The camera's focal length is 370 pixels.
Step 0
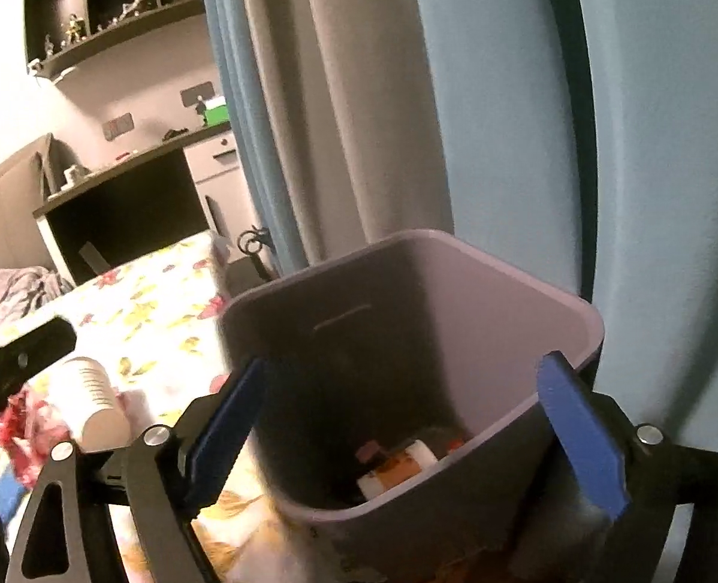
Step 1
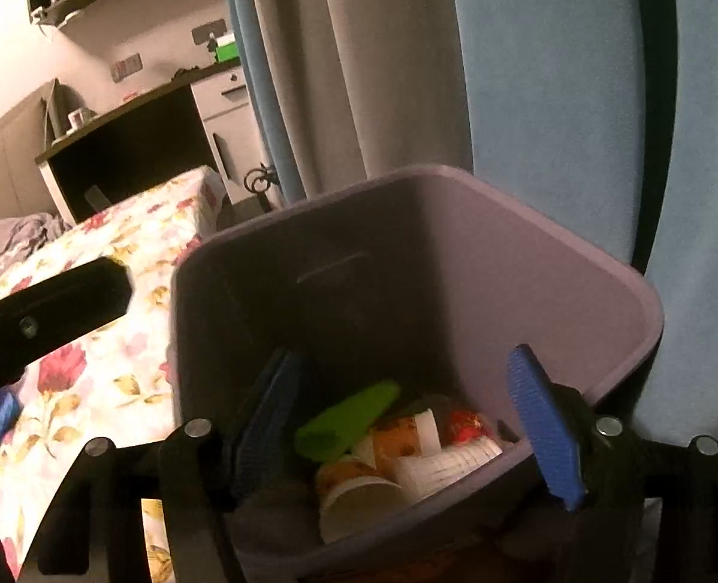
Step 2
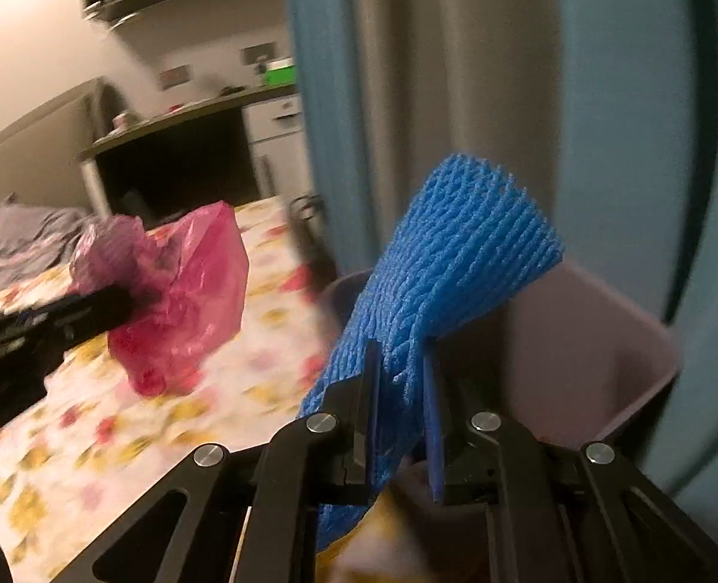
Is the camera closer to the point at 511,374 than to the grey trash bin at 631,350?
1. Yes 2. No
2
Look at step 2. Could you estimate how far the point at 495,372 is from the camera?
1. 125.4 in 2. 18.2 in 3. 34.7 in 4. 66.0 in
2
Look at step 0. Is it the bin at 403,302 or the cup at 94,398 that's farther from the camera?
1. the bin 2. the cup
1
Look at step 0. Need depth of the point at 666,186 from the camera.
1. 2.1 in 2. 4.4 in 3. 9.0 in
2
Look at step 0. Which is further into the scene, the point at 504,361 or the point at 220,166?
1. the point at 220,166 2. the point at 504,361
1
